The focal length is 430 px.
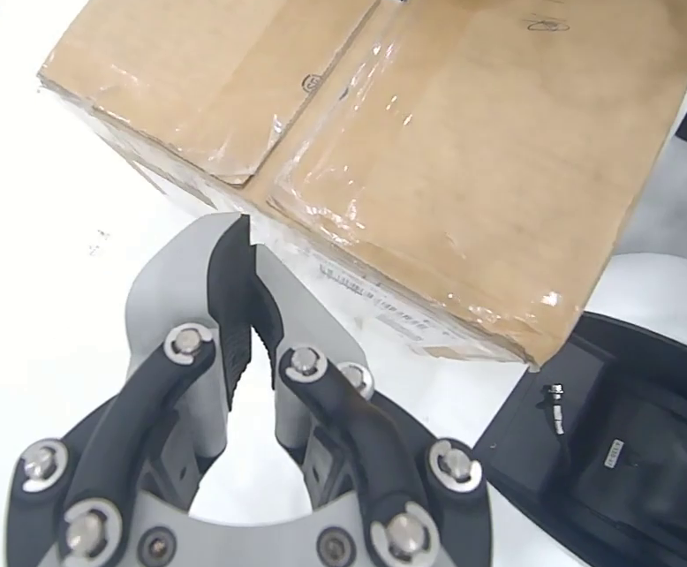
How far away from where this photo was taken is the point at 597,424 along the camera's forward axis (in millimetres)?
704

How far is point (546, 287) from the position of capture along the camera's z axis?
0.563ft

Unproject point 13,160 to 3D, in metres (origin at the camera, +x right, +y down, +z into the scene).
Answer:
(-0.297, -0.111, 0.323)

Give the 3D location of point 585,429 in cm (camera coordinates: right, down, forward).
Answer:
(35.3, 21.4, 70.4)

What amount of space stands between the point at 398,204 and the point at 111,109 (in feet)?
0.423

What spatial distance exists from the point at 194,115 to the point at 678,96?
0.198 m

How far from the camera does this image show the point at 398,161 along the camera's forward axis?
0.570 feet

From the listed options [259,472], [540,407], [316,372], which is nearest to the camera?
[316,372]

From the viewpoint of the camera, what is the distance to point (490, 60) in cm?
18.3

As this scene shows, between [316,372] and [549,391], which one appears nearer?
[316,372]

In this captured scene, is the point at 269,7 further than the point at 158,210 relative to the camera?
No

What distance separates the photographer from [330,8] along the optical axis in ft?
0.590

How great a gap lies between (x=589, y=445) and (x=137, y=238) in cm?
69.7

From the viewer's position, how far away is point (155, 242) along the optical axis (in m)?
0.321

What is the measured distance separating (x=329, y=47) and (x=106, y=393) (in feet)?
0.948

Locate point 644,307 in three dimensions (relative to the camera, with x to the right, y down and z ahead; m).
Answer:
(0.420, 0.033, 0.673)

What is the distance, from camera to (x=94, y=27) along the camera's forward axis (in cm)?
16.5

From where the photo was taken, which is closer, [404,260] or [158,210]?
[404,260]

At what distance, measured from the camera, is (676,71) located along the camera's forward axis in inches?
7.35

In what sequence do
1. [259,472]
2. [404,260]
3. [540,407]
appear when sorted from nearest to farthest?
[404,260], [259,472], [540,407]

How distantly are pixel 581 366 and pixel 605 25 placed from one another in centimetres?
63.1

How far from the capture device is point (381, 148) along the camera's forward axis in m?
0.174

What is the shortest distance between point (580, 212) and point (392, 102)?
0.083m
